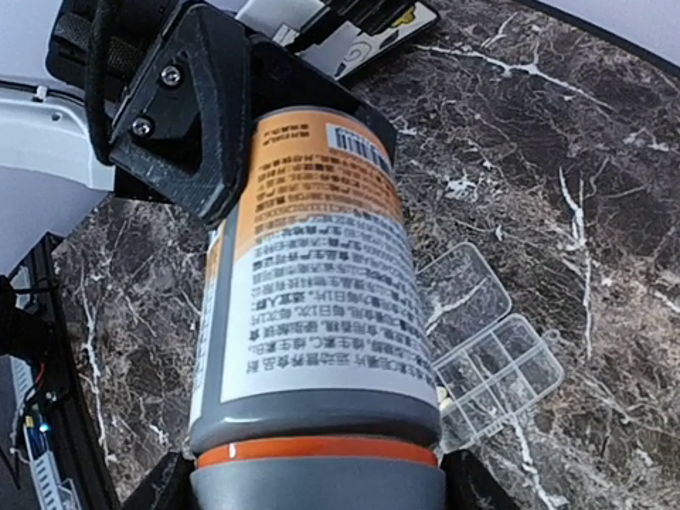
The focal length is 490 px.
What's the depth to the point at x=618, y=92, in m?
0.405 metres, roughly.
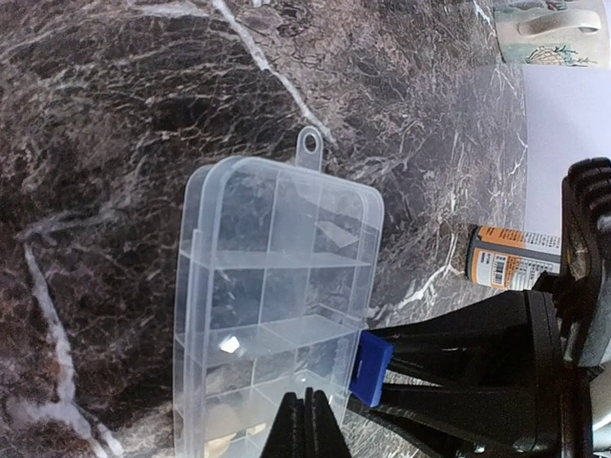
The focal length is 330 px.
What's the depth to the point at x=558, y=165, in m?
0.451 metres, roughly.
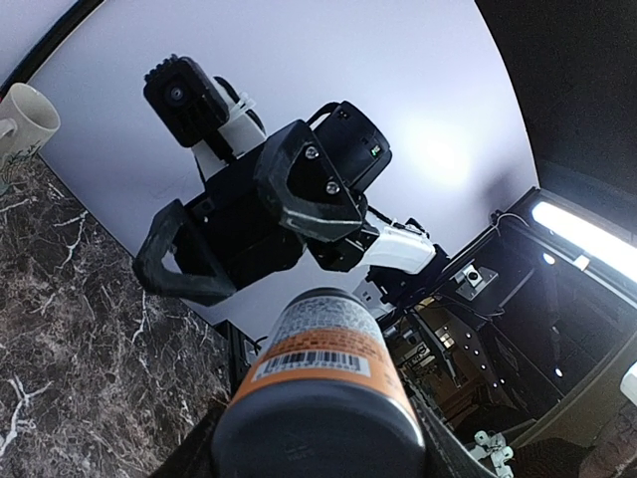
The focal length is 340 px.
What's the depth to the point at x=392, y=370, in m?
0.086 metres, roughly.
